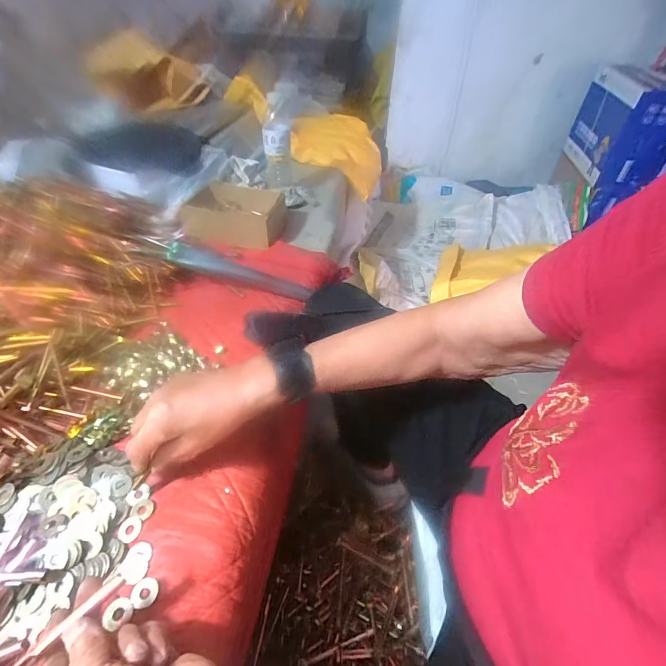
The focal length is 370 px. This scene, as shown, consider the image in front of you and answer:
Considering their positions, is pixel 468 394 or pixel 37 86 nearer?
pixel 468 394

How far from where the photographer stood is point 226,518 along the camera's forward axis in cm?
35.4

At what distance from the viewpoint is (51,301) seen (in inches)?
21.01

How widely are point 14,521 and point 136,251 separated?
405mm

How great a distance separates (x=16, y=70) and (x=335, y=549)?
151.4 cm

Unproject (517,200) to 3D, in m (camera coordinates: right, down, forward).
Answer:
(0.768, -0.551, 1.537)

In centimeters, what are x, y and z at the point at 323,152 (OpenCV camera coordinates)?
(-3.0, -55.8, 113.6)

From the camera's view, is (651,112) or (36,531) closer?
(36,531)

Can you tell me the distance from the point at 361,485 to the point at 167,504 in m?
0.48

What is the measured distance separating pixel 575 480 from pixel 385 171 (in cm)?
182.4

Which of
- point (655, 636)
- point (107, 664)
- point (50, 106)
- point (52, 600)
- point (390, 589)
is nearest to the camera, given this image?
point (655, 636)

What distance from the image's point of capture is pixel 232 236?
73.5cm

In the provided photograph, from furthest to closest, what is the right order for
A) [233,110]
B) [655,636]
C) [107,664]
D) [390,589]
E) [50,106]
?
[50,106] → [233,110] → [390,589] → [107,664] → [655,636]

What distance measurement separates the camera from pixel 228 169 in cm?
86.5

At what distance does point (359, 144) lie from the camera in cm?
124.4

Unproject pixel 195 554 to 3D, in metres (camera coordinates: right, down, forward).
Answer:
(-0.122, 0.197, 0.326)

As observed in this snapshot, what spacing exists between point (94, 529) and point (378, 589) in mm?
436

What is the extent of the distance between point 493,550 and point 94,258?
2.117 feet

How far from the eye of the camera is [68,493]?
1.159 feet

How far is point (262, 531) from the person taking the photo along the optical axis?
1.201ft

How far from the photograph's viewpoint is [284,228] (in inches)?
29.63

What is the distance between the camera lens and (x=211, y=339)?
53.8 cm

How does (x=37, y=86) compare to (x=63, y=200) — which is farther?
(x=37, y=86)
